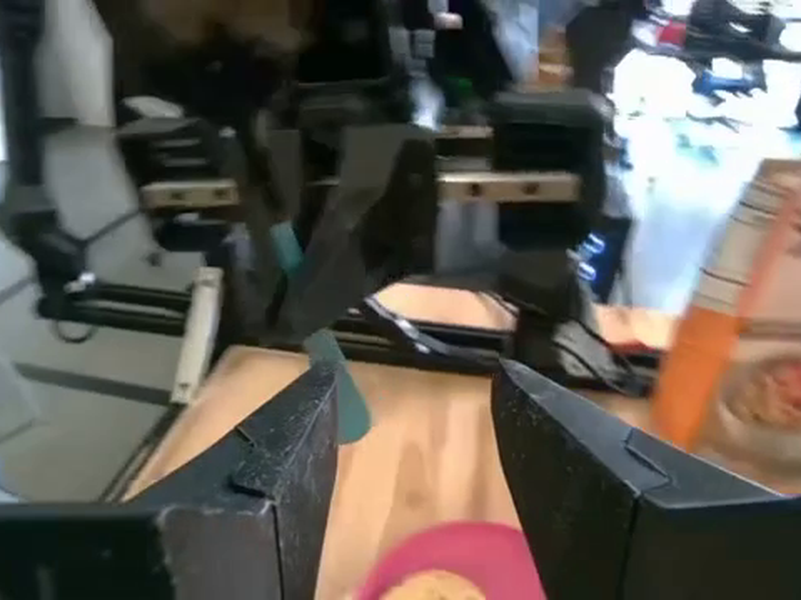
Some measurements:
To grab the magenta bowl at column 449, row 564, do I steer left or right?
right
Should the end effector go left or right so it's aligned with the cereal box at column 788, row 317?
right
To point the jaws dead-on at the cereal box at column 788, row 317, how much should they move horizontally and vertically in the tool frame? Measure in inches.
right: 11.4 inches and down: 4.0 inches
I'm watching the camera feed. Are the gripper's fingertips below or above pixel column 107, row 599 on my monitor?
above
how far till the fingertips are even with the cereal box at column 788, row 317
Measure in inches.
11.1 inches
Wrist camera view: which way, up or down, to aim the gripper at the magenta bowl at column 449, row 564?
down
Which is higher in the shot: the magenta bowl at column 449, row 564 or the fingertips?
the fingertips
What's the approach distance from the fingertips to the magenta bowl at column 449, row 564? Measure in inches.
8.5 inches
